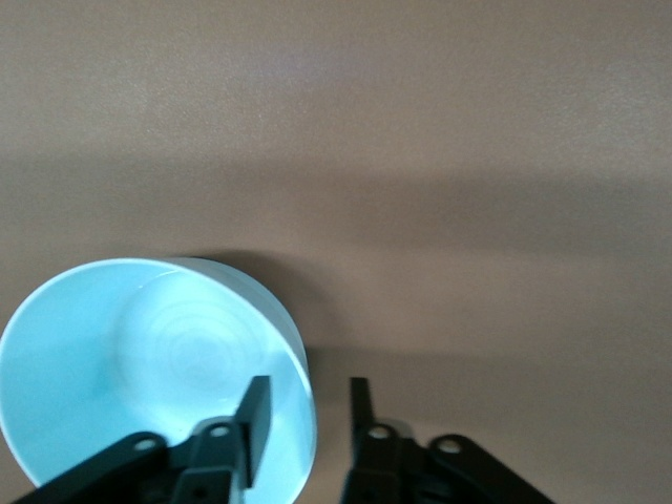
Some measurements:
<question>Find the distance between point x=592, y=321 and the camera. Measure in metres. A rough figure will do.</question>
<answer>0.17 meters</answer>
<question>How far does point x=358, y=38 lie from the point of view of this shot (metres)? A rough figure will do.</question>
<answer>0.15 meters</answer>
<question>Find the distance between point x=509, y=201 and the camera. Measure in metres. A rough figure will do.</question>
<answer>0.16 meters</answer>
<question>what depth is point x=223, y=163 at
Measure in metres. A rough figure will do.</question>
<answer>0.16 meters</answer>
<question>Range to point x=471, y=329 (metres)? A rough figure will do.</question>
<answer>0.17 meters</answer>
